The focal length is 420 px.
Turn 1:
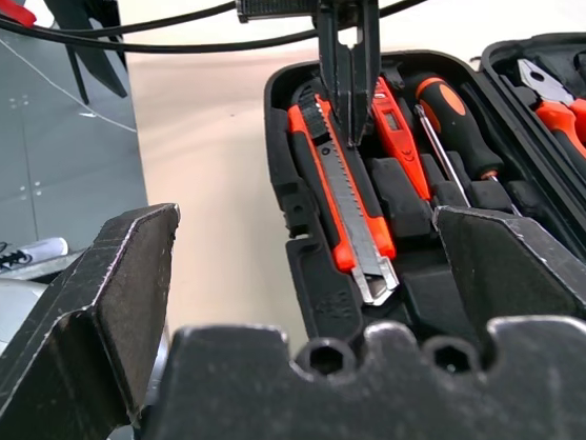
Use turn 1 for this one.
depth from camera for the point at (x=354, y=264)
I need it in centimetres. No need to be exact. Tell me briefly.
Approximately 19 centimetres.
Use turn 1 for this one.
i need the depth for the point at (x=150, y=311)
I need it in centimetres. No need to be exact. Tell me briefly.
8 centimetres from the camera.
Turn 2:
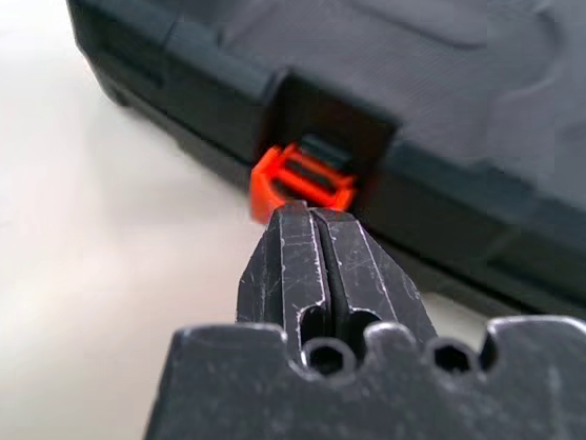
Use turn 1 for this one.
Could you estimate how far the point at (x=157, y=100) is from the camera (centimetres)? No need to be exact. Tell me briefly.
Its depth is about 29 centimetres.
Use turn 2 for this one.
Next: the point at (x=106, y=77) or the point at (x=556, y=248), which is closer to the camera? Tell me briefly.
It's the point at (x=556, y=248).
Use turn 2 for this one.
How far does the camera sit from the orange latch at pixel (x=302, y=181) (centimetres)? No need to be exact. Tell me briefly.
13 centimetres from the camera.
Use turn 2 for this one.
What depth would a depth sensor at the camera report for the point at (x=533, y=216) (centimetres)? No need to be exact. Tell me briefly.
The camera is 11 centimetres from the point at (x=533, y=216).
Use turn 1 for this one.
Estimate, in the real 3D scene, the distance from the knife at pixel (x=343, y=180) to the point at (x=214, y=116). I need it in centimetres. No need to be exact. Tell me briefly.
It's about 11 centimetres.
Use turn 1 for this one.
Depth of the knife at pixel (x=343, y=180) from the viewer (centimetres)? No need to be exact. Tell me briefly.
Somewhere near 22 centimetres.
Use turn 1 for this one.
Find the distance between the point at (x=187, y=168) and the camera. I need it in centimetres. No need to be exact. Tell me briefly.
That's 26 centimetres.
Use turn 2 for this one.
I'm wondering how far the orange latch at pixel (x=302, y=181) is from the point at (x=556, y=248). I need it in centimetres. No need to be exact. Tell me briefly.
Approximately 7 centimetres.
